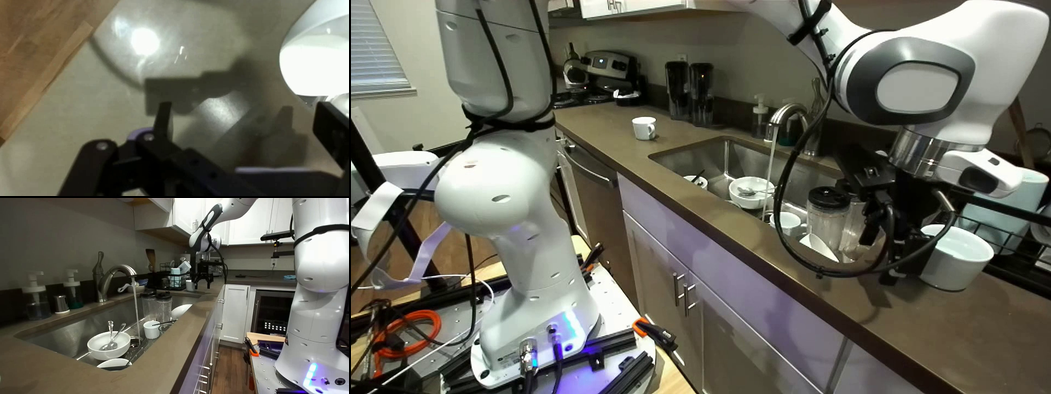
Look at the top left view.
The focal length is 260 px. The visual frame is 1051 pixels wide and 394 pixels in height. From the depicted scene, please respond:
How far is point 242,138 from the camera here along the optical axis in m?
0.195

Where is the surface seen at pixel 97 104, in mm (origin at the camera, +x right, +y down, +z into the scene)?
(-54, 4, 191)

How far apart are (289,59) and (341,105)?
96 mm

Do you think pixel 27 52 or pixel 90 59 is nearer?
pixel 90 59

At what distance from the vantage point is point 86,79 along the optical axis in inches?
7.33

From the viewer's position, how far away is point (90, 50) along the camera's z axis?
0.589ft

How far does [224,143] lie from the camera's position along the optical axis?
0.197 m

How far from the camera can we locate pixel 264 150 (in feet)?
0.648

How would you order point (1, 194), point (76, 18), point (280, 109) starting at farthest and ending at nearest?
point (76, 18) > point (1, 194) > point (280, 109)

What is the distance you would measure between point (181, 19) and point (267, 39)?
5.9 cm

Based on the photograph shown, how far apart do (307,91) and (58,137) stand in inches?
11.56

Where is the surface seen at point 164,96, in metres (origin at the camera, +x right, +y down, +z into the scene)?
(-0.007, -0.001, 0.188)

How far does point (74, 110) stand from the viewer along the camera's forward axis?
194 millimetres

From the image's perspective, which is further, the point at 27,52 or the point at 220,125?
the point at 27,52

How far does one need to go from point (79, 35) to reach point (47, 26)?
0.124 meters

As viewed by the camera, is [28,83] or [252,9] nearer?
[252,9]

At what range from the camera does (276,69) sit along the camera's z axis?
0.177 meters

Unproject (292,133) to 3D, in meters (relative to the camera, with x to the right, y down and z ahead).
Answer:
(0.087, 0.026, 0.192)

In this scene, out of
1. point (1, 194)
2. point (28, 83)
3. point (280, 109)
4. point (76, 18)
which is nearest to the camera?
point (280, 109)

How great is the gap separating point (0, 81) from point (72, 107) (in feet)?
3.947

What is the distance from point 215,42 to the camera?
0.571 ft

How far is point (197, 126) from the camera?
194mm

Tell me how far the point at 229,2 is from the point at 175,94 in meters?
0.071
